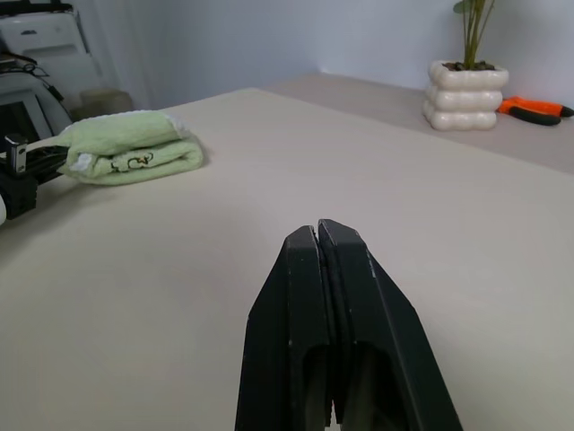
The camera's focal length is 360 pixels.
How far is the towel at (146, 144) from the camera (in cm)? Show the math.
Physical span ≈ 13.7 cm
Endpoints: (67, 158), (194, 136)
Apparent span = √((194 − 67)² + (158 − 136)²) = 129 px
Depth = focal length × physical span / apparent span = 360 × 13.7 / 129 = 38.2 cm
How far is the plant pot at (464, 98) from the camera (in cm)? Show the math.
Physical span ≈ 7.6 cm
Endpoints: (461, 129), (468, 71)
Apparent span = √((468 − 461)² + (129 − 71)²) = 58 px
Depth = focal length × physical span / apparent span = 360 × 7.6 / 58 = 47.2 cm
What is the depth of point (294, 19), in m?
0.803
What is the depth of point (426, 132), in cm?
49.0
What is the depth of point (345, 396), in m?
0.064
